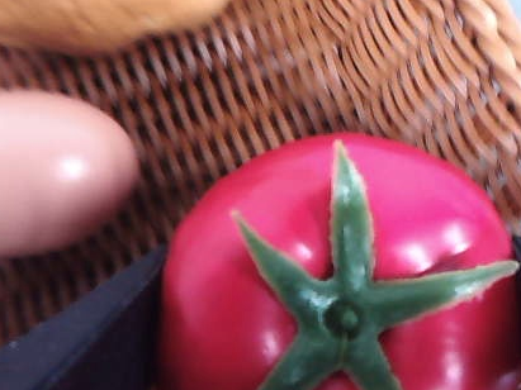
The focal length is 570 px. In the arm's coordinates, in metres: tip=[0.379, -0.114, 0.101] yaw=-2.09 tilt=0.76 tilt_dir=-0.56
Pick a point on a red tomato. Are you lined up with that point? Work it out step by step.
Red tomato: pixel (340, 296)
Where the gripper would land if lowered vertically: (347, 257)
Gap right in the image ≈ -0.001 m
Gap up in the image ≈ -0.010 m
Image right, in the arm's axes = (cos(yaw), sin(yaw)) = (cos(-2.09), sin(-2.09)) = (-0.496, -0.868)
Image up, in the arm's axes = (-sin(yaw), cos(yaw)) = (0.868, -0.496)
Move = gap right × image right + gap up × image up = -0.001 × (-0.496, -0.868) + (-0.010) × (0.868, -0.496) = (-0.008, 0.006) m
Goal = tip + move = (0.379, -0.114) + (-0.008, 0.006) = (0.371, -0.108) m
Length of the move = √((-0.008)² + 0.006²) = 0.010 m
Lined up (within 0.02 m)? 0.010 < 0.02, so yes
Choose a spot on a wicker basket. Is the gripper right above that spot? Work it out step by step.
Wicker basket: pixel (435, 43)
Where the gripper would land if lowered vertically: (347, 257)
Gap right in the image ≈ 0.027 m
Gap up in the image ≈ 0.062 m
Image right, in the arm's axes = (cos(yaw), sin(yaw)) = (cos(-2.09), sin(-2.09)) = (-0.496, -0.868)
Image up, in the arm's axes = (-sin(yaw), cos(yaw)) = (0.868, -0.496)
Move = gap right × image right + gap up × image up = 0.027 × (-0.496, -0.868) + 0.062 × (0.868, -0.496) = (0.040, -0.054) m
Goal = tip + move = (0.379, -0.114) + (0.040, -0.054) = (0.419, -0.168) m
Length of the move = √(0.040² + (-0.054)²) = 0.067 m
Lined up (within 0.02 m)? 0.067 ≥ 0.02, so no
